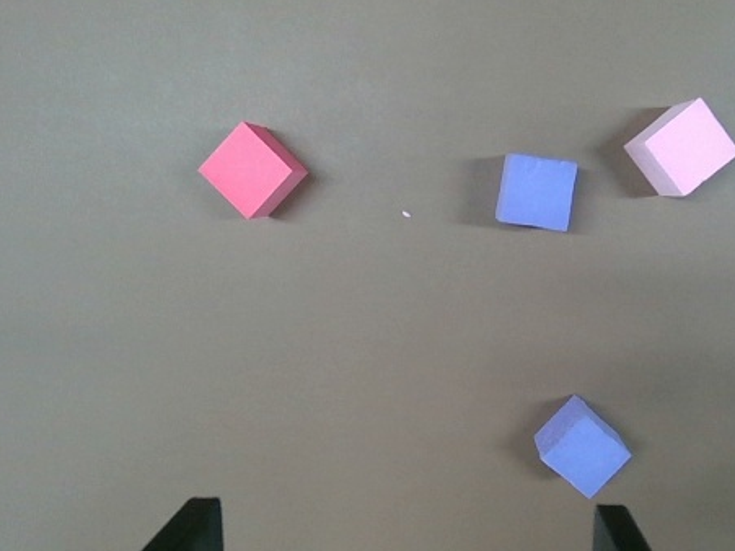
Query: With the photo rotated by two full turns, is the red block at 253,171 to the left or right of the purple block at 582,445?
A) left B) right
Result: A
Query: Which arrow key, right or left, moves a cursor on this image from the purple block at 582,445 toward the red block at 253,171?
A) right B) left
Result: B
